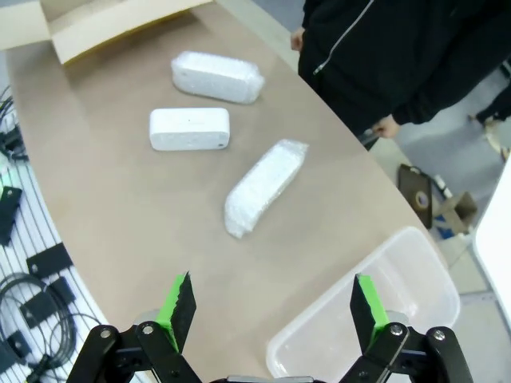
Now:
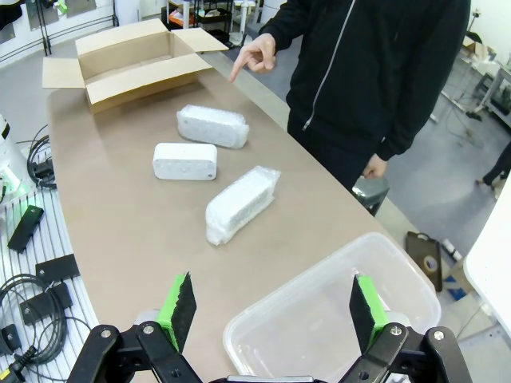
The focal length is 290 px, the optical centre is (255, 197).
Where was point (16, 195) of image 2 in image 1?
out of view
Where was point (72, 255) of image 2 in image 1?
[63, 245]
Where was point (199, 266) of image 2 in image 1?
[217, 260]
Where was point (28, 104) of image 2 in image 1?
out of view
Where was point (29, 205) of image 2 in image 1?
[4, 186]
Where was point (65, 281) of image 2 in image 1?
[62, 274]
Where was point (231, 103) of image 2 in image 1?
[234, 40]
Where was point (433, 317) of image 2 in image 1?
[451, 310]
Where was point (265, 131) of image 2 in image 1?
[278, 78]
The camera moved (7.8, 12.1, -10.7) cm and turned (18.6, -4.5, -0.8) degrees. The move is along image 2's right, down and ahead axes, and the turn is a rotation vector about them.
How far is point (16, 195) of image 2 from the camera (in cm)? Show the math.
Match in image 1: out of view, so can't triangulate
Depth by eye ≈ 68.7 cm
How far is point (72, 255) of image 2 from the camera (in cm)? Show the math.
Match in image 1: (63, 245)
Lens distortion: too large to triangulate
Depth by eye ≈ 61.6 cm
